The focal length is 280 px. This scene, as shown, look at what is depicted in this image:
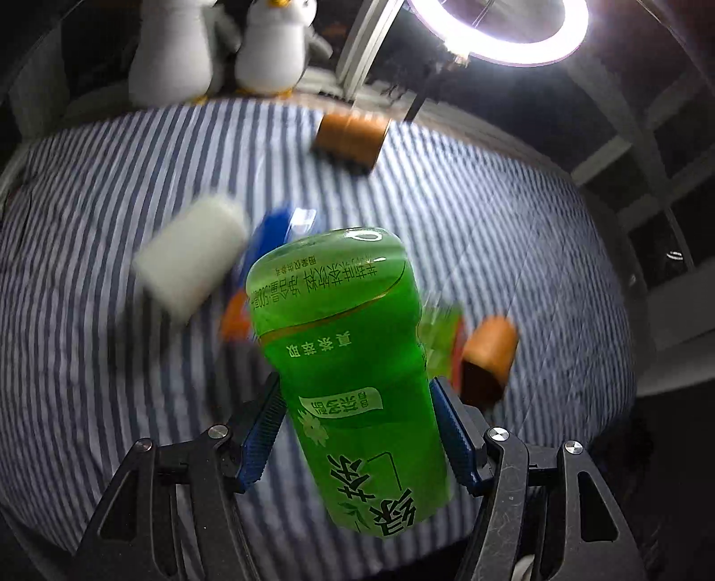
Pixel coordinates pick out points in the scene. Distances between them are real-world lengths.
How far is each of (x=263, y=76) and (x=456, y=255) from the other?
41.1 centimetres

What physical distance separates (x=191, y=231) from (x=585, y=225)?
812mm

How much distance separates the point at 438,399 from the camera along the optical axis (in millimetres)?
101

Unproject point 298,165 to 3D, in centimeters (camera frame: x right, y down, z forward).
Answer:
(-7.5, -17.4, 30.7)

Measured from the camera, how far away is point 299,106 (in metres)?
0.342

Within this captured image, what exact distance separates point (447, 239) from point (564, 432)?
1.212ft

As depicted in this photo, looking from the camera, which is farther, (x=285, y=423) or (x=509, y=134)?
(x=509, y=134)

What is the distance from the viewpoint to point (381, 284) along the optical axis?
0.087 meters

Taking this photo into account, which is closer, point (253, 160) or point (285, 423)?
point (285, 423)

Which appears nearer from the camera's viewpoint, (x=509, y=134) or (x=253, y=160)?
(x=253, y=160)

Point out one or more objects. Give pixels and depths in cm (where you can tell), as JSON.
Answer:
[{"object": "white cup", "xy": [191, 259], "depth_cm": 17.3}, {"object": "translucent green cup", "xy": [343, 349], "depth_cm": 8.7}, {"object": "striped bed", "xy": [89, 224]}]

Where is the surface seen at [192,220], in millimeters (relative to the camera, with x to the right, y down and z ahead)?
(-127, -64, 176)

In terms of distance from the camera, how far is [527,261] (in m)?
0.400

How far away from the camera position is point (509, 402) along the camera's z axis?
29.9 centimetres

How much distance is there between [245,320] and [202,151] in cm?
25.3

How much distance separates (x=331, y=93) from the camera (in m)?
0.403

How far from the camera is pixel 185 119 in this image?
0.271m

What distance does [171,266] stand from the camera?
0.162 metres
